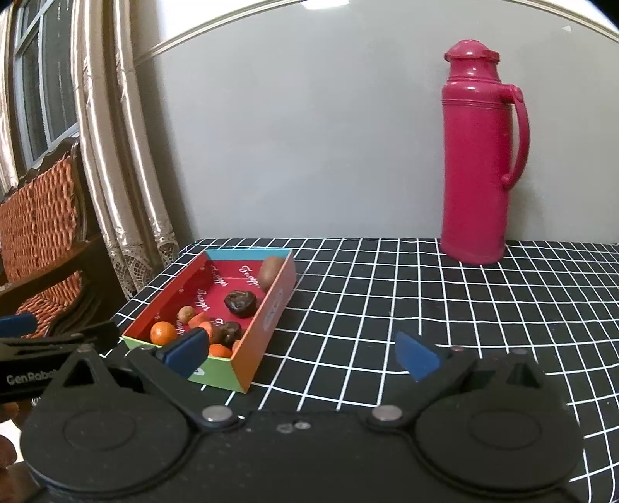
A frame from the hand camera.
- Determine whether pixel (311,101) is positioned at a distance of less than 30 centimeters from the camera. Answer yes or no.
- no
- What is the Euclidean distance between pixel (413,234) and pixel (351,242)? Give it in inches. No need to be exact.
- 5 inches
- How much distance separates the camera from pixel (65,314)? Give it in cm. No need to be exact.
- 64 centimeters
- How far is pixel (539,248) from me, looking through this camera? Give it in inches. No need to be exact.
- 18 inches
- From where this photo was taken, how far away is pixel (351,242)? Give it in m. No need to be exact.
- 0.59 meters
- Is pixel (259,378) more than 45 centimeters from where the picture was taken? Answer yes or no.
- no
